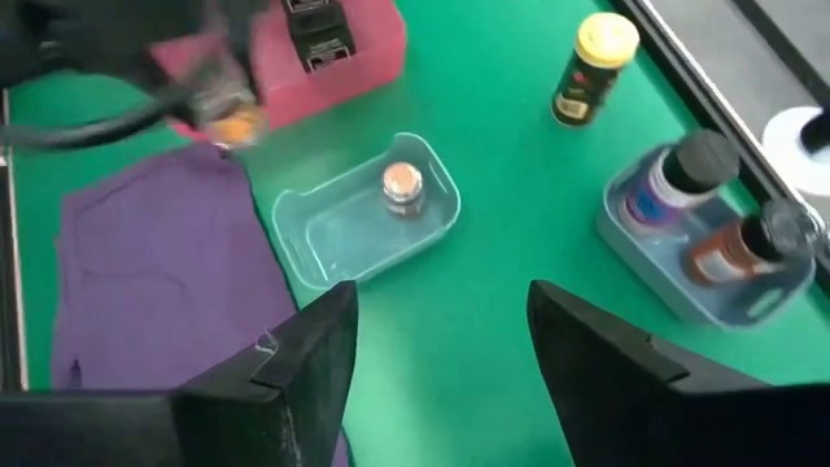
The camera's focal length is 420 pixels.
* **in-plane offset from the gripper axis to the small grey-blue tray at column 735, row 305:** Right: 27.1 cm and down: 13.3 cm
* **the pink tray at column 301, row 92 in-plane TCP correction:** Left: 12.6 cm and up: 3.8 cm
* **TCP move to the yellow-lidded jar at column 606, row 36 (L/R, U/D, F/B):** Right: 15.1 cm, up: 8.6 cm and forward: 29.1 cm
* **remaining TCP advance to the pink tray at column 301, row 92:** 35.7 cm
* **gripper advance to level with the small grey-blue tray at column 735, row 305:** 22.4 cm
